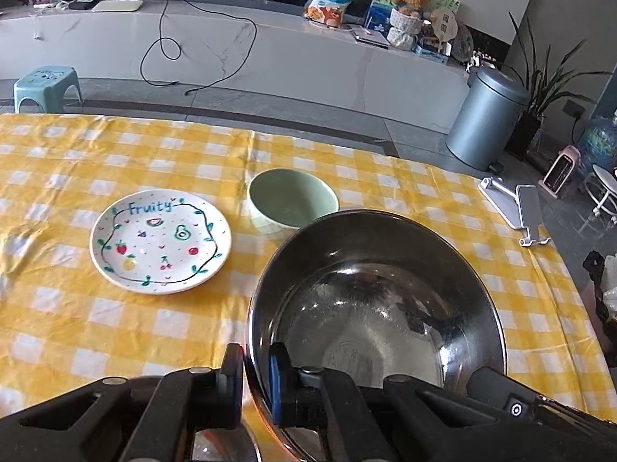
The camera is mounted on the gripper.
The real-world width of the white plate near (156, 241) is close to 15 cm.
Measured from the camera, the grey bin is 125 cm away.
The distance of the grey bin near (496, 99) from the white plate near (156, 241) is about 146 cm.
